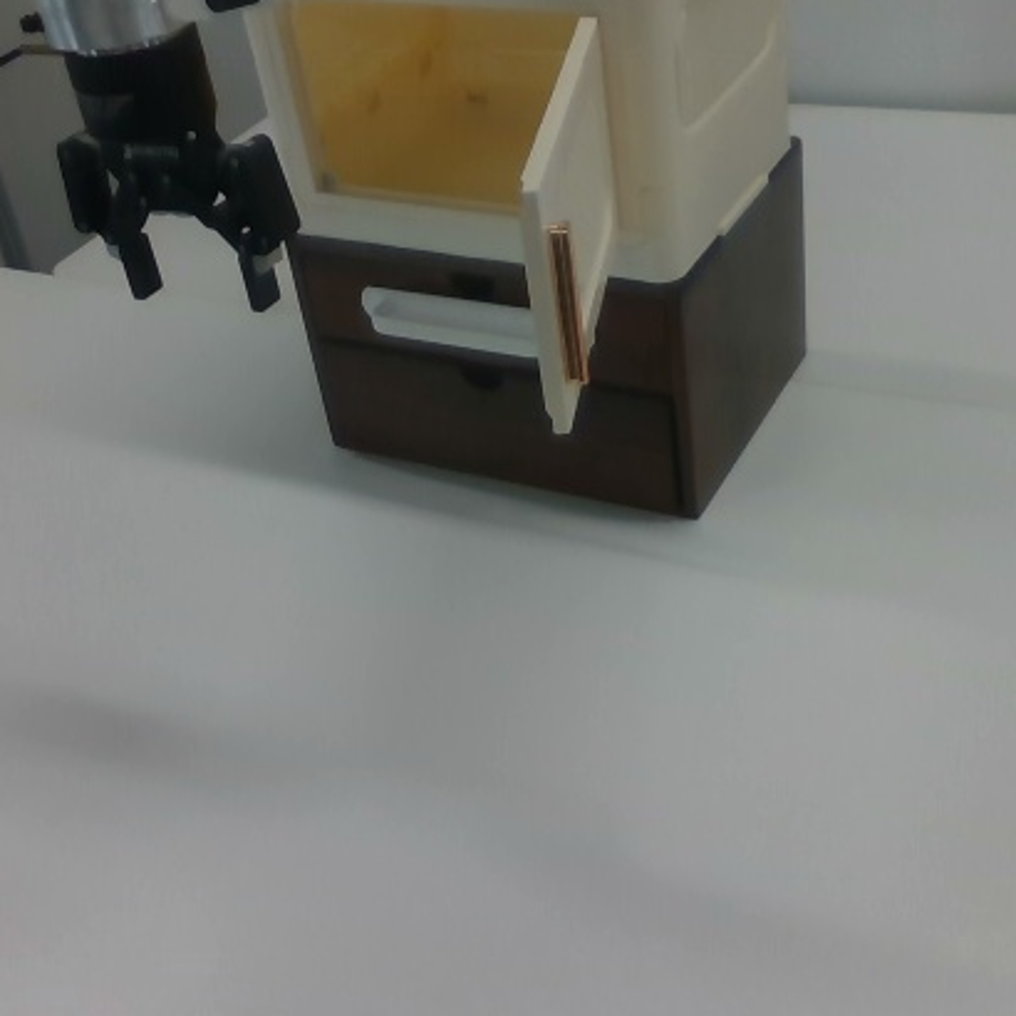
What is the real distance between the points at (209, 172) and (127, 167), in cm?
5.4
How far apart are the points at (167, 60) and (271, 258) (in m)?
0.13
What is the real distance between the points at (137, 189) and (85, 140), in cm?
5.5
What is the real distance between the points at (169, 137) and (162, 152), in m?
0.03
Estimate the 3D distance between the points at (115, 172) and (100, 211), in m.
0.05
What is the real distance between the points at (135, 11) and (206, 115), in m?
0.07
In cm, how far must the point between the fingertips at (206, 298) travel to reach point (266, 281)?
6.0
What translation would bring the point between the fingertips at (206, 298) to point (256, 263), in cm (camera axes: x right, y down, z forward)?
3.8, -1.7, -4.5
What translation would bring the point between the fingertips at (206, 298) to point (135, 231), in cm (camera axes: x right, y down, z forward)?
-4.5, -4.1, 0.3
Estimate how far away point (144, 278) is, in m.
0.94
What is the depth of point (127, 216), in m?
0.90
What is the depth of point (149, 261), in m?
0.94
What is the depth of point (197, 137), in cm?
84.5
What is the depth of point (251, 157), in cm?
83.9
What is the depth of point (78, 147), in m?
0.90
